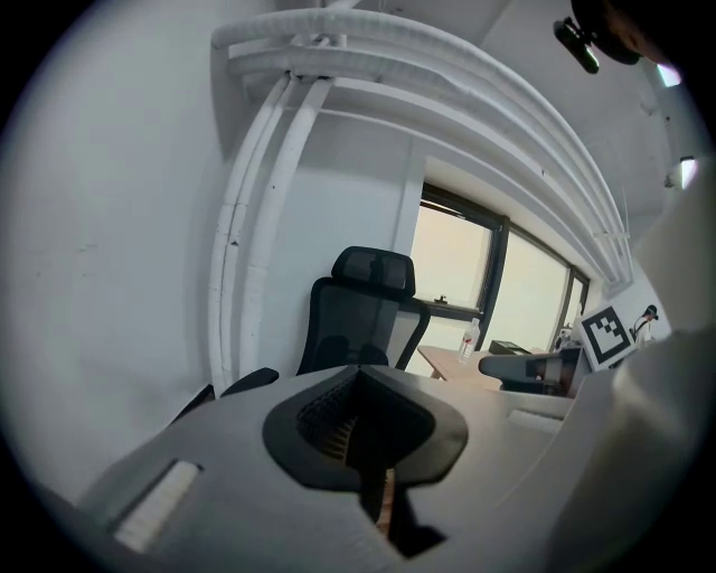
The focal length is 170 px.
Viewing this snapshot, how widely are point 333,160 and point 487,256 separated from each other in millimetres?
1366

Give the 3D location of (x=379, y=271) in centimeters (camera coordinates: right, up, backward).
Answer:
(8.9, 5.4, -72.5)

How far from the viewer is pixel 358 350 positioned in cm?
68.1

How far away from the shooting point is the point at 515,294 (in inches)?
51.14

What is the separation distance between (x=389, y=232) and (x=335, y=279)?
367mm

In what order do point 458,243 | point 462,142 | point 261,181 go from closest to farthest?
1. point 261,181
2. point 462,142
3. point 458,243

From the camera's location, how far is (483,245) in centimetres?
122.0

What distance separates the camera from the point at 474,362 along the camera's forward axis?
734mm

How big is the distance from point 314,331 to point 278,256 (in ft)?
1.362

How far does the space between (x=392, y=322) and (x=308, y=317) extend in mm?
435

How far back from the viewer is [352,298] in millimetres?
732

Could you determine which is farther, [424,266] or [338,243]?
[424,266]

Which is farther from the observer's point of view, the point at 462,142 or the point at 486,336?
the point at 486,336

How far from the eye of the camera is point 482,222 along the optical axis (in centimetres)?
113.4

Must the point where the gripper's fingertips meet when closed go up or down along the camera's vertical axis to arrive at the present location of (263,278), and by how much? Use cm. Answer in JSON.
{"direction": "up", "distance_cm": 7.5}

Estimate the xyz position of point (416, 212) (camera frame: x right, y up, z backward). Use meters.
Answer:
(0.297, 0.371, -0.812)

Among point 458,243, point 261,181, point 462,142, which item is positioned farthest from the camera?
point 458,243

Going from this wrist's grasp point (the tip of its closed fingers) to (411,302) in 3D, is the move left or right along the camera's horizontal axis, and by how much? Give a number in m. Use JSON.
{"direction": "right", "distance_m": 0.208}

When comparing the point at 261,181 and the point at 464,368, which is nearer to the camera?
the point at 261,181

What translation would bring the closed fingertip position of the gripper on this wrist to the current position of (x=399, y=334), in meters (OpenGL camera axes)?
(0.159, -0.154, -0.559)

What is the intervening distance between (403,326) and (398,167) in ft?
2.656

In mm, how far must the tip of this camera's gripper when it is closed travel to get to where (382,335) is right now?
599

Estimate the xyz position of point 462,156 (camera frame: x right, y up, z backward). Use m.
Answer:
(0.631, 0.781, -0.791)

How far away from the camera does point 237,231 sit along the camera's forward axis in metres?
0.558

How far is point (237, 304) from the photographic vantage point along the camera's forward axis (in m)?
0.606

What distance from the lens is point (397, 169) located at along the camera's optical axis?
790mm

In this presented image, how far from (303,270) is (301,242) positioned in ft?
0.458
